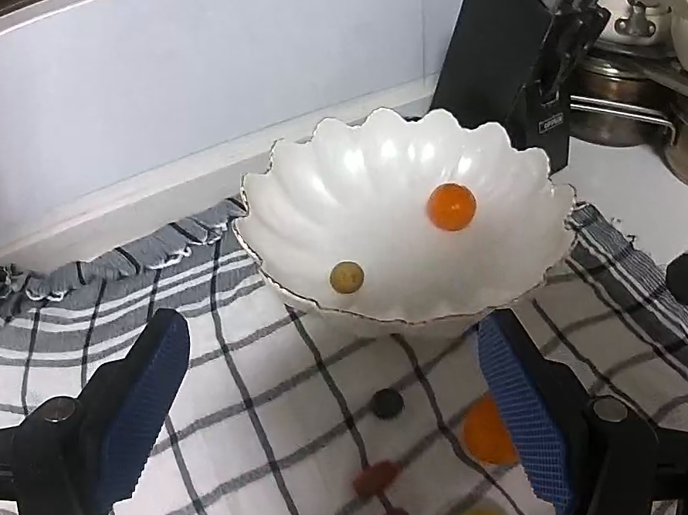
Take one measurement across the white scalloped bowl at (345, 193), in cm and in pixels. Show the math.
Physical size ≈ 26.8 cm
Edges: (247, 213), (566, 227)
Size in the image = √((566 - 247)² + (227 - 213)²) = 319 px
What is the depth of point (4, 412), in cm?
29.5
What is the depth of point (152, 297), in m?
0.403
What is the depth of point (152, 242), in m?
0.454
